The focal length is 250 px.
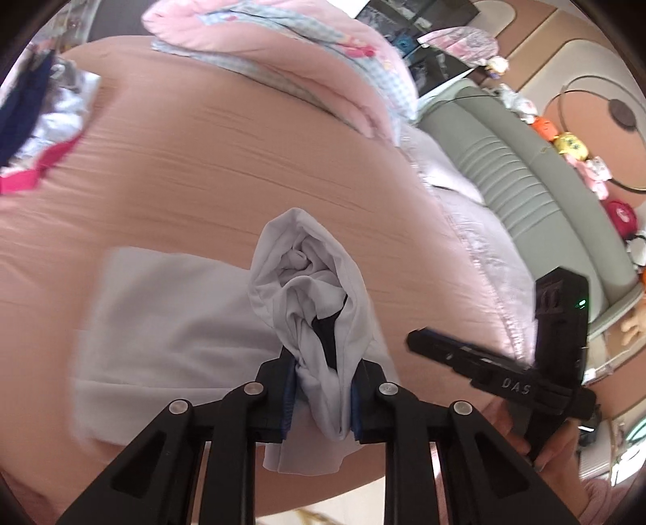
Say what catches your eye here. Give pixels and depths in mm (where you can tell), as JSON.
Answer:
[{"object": "green padded headboard", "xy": [545, 182]}, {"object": "pink bed sheet", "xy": [242, 162], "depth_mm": 295}, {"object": "pink quilt", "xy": [303, 61], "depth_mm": 479}, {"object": "white garment", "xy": [170, 323], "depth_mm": 150}]

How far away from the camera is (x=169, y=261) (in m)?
0.172

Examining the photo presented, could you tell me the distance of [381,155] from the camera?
2.069 ft

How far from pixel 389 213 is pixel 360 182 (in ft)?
0.262

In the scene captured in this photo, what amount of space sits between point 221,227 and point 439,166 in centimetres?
89.3

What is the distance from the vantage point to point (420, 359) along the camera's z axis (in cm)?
27.3

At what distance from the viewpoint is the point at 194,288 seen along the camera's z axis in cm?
17.1

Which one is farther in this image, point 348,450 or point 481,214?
point 481,214

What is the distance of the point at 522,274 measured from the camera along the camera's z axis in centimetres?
61.4

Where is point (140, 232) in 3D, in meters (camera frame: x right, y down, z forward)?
(-0.157, -0.037, 0.174)

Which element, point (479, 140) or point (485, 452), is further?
point (479, 140)

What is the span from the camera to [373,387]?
8.2cm

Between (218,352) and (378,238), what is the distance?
0.281 meters

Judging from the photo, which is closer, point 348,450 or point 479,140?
point 348,450

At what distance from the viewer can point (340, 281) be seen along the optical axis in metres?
0.107

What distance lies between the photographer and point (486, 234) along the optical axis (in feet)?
2.163

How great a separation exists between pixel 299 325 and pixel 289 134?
42.1 centimetres

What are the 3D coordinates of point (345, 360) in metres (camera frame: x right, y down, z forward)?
(0.010, 0.033, 0.093)
